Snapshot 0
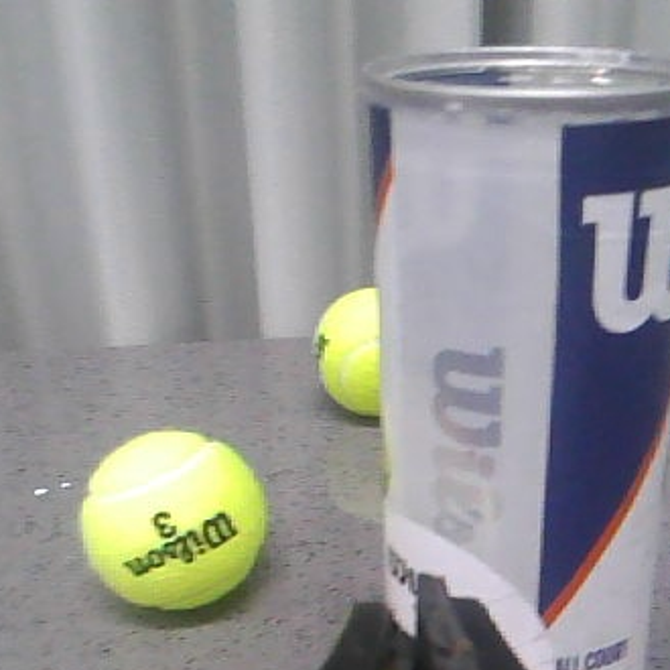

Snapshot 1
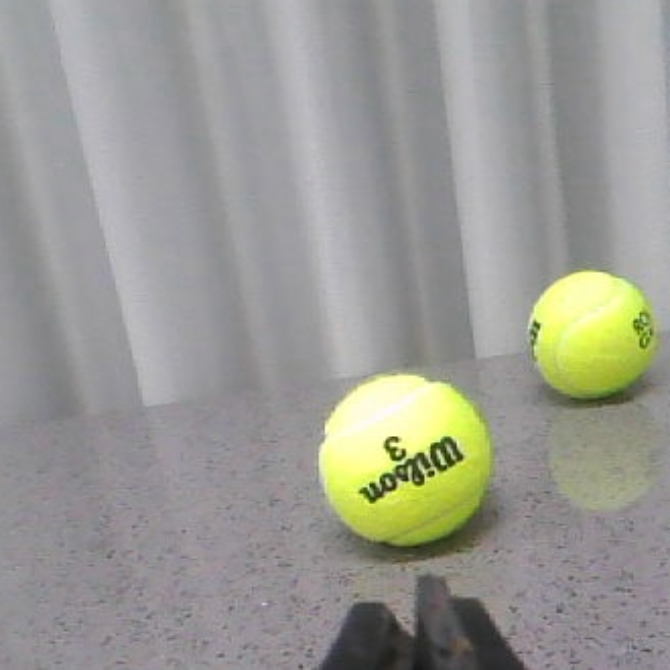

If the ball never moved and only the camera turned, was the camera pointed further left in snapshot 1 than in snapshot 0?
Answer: yes
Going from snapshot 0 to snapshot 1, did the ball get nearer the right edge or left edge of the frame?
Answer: right edge
